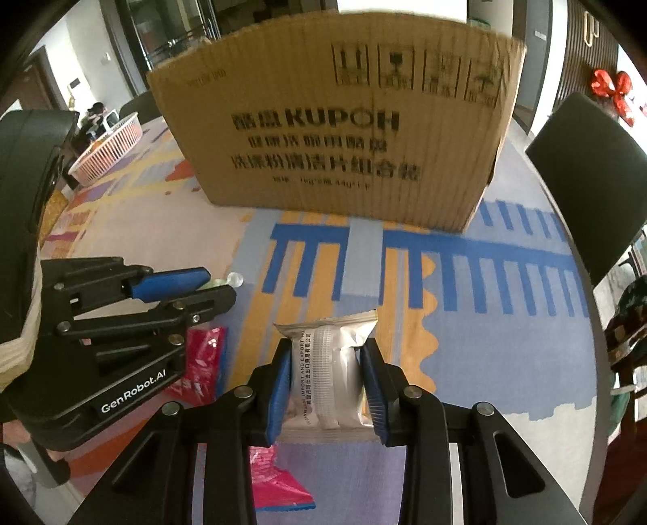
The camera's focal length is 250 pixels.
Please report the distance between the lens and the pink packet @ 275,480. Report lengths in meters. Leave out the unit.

0.087

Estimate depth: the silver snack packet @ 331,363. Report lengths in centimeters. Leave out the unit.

9.7

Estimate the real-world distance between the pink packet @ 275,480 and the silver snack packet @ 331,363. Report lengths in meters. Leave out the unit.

0.067

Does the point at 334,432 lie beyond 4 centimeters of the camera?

Yep.

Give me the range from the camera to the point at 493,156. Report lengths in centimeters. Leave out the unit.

10.3

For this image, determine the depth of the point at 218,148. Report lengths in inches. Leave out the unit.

5.9

